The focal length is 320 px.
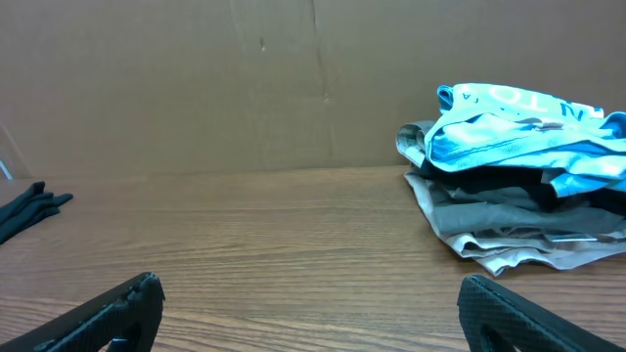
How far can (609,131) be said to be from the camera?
326mm

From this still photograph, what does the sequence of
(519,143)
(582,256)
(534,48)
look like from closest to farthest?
1. (519,143)
2. (582,256)
3. (534,48)

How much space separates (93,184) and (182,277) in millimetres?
509

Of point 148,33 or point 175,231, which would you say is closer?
point 175,231

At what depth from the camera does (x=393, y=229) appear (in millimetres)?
435

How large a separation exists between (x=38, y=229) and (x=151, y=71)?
359mm

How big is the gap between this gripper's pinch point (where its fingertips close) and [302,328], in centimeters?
24.3

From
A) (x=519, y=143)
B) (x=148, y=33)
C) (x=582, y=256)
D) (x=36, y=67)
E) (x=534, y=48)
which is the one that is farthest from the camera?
(x=36, y=67)

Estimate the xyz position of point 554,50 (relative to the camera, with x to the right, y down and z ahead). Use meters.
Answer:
(0.390, -0.199, 0.502)

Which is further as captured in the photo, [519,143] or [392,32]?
[392,32]

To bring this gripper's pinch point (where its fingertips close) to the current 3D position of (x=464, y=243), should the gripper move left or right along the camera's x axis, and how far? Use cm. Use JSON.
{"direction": "right", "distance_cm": 16.3}

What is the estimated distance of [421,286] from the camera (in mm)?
337

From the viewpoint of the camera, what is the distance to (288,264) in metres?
0.399

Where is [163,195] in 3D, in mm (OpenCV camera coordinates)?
(-298, 41, 644)

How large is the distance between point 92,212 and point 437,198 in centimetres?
62.0

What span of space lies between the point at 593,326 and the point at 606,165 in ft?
0.464

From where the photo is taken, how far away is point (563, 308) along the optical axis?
0.954 ft

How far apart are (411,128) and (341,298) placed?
1.010 feet

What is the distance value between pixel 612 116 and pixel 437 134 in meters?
0.174

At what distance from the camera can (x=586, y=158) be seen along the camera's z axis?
28.8 centimetres

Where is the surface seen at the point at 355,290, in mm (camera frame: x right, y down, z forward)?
(49, 126, 344)

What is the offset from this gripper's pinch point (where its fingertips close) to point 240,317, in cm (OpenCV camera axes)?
(-7.3, 11.4, 23.5)

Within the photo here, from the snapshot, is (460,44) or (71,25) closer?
(460,44)

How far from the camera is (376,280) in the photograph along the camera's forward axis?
0.355 m

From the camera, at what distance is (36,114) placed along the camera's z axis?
2.429 feet

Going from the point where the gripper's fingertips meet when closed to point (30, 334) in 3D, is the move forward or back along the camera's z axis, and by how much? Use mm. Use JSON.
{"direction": "back", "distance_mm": 36}

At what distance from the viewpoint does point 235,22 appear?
1.851ft
